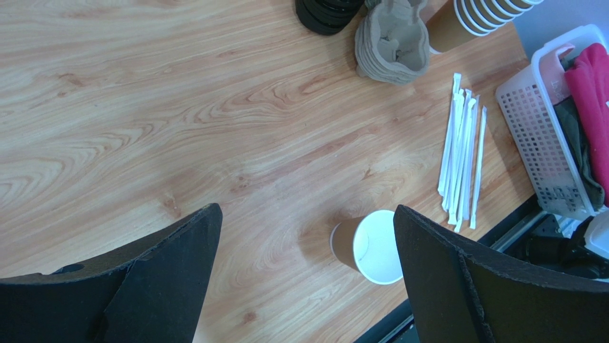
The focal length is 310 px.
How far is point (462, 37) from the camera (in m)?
0.51
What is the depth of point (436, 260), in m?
0.10
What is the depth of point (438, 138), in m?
0.55
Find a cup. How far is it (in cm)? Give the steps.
Location: (362, 237)
Opposite edges: (360, 217), (369, 280)
Span in pixels = sqrt((369 - 360)^2 + (280 - 217)^2) = 64 px
Actual span ≈ 7.4 cm
Depth = focal length * actual span / span in pixels = 310 * 7.4 / 64 = 35.8 cm
